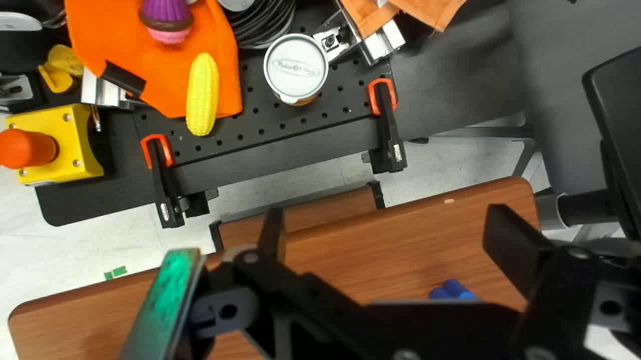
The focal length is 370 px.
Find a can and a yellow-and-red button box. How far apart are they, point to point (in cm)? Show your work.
Can: at (296, 68), depth ≈ 38.2 cm
Yellow-and-red button box: at (54, 145), depth ≈ 39.4 cm
Offset in the image plane ≈ 27.1 cm
Depth offset = 39.4 − 38.2 = 1.2 cm
Distance = √(offset in the image plane² + depth offset²) = √(27.1² + 1.2²) = 27.1 cm
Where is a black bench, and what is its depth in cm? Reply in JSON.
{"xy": [281, 160], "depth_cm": 44.5}
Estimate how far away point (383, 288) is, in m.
0.415
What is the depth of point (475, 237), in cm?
41.2
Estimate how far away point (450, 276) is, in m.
0.416
